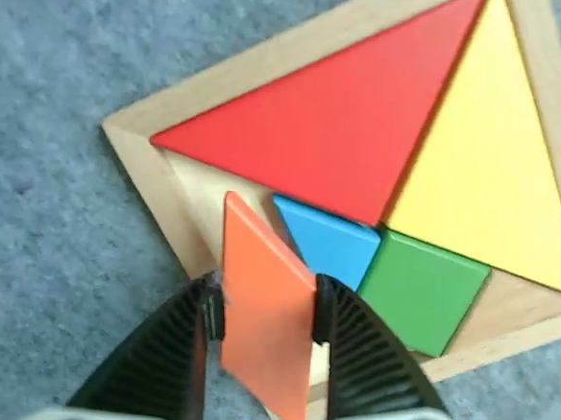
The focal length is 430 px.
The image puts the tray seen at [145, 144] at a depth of 0.122 meters.
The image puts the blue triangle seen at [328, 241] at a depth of 0.130 meters.
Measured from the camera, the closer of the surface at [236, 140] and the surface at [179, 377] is the surface at [179, 377].
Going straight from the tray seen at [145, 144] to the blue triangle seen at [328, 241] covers 0.060 meters.
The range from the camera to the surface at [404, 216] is 0.127 meters.
